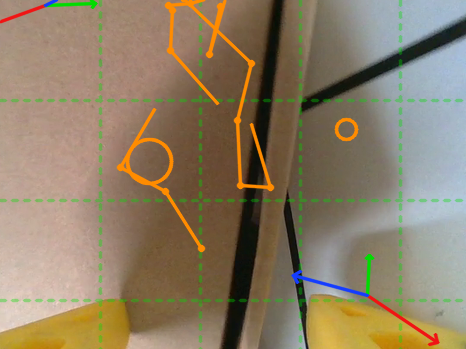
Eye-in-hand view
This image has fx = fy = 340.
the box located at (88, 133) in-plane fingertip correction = left: 33 mm, up: 46 mm
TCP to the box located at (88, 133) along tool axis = 16 mm
